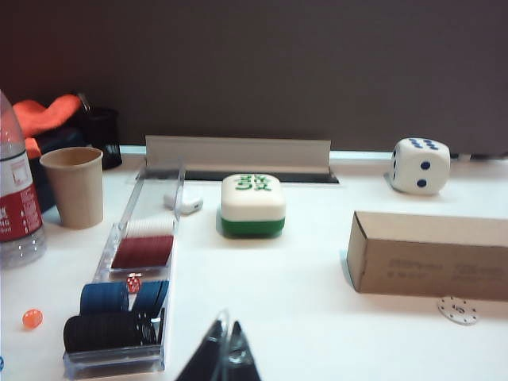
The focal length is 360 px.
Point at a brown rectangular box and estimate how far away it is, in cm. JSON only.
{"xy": [429, 254], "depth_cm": 37.1}
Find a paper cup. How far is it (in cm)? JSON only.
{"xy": [74, 186], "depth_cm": 45.5}
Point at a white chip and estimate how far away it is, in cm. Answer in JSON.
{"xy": [458, 310], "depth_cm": 37.0}
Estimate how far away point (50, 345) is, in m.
0.312
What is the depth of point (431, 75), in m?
0.716
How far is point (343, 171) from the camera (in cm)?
72.2
